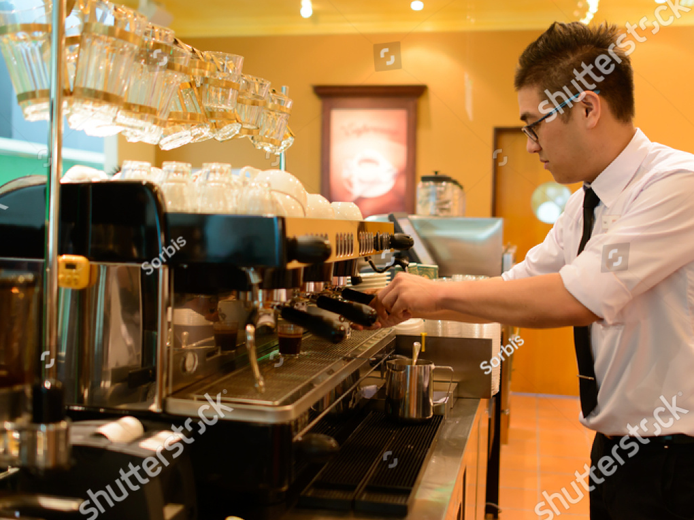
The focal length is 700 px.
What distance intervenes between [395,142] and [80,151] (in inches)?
106

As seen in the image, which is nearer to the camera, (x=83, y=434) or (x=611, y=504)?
(x=83, y=434)

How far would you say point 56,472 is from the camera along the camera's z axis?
1.08 meters

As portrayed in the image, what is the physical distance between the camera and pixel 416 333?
2.24 meters

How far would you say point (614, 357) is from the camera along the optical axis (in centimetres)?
152

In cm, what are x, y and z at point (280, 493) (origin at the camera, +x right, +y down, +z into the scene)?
(-12, 42, 123)

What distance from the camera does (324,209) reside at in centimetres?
170

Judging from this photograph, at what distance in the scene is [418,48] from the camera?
621cm

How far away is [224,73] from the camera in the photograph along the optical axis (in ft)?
5.40

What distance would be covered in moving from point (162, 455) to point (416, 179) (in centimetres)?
536

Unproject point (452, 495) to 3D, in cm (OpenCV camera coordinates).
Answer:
(21, 48, 138)

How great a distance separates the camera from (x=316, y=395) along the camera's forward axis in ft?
4.23

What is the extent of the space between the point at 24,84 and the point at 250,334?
566 mm

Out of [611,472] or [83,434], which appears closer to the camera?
[83,434]

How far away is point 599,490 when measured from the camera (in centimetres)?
165

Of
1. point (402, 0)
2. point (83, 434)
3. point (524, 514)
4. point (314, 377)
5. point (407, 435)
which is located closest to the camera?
point (83, 434)

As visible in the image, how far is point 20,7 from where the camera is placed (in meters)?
1.15

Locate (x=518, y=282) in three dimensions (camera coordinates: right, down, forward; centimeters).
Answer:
(38, 5, 151)

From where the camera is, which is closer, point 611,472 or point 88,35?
point 88,35

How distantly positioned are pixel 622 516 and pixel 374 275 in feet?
3.29

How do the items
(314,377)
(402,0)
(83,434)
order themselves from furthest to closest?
(402,0)
(314,377)
(83,434)

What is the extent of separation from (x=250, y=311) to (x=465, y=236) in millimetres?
2581

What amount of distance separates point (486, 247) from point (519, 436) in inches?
66.8
